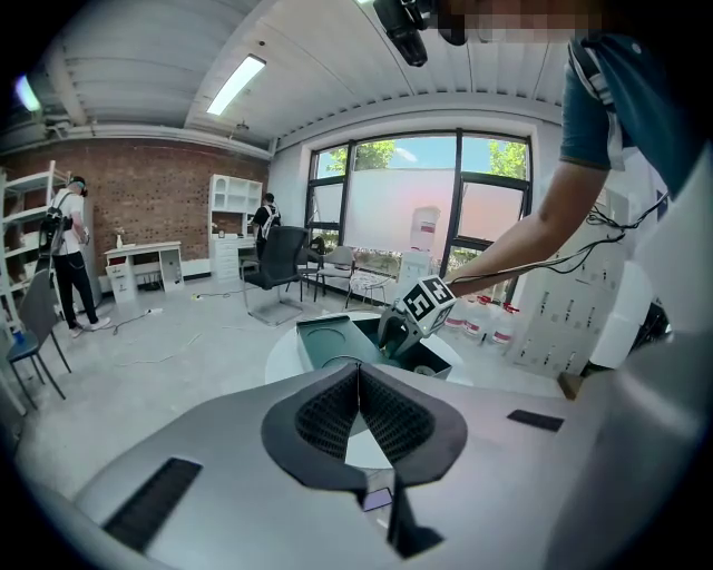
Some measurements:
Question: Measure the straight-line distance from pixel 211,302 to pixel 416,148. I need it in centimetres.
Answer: About 387 centimeters

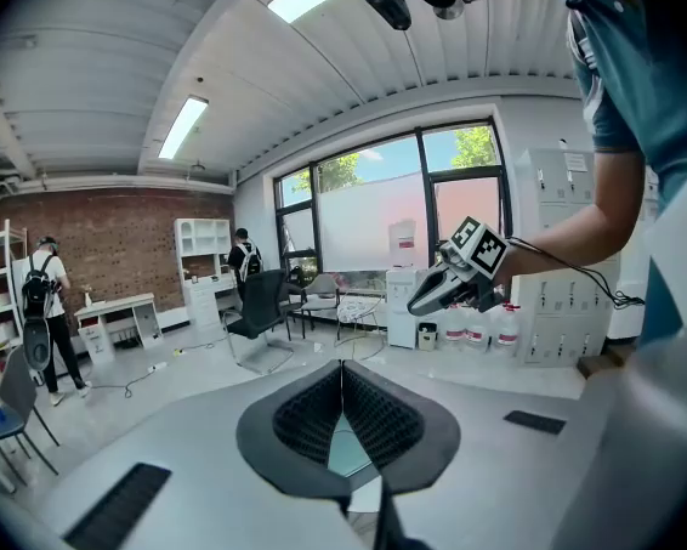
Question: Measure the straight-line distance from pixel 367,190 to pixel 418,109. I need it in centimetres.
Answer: About 135 centimeters

